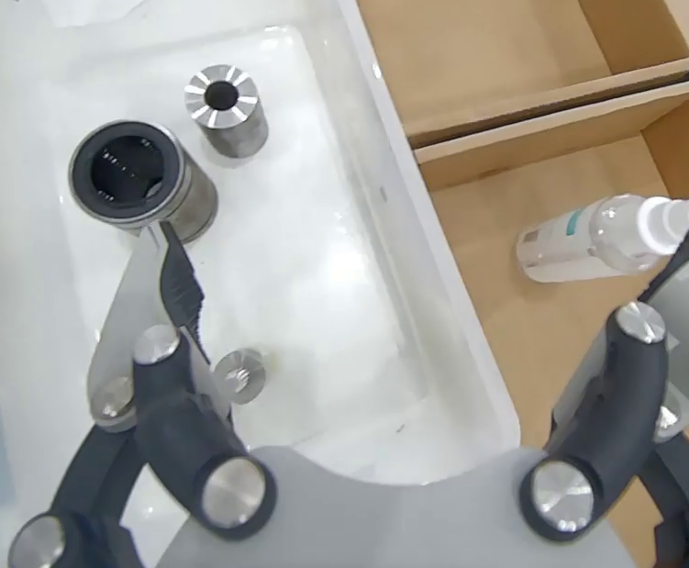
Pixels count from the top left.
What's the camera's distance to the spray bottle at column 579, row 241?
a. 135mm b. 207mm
b. 207mm
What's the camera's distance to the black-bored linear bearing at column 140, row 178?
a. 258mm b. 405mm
a. 258mm
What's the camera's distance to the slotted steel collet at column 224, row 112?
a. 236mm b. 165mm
a. 236mm
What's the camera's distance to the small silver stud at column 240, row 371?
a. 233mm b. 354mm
a. 233mm
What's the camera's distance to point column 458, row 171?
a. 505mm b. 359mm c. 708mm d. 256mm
d. 256mm
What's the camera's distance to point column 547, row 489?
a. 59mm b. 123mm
a. 59mm
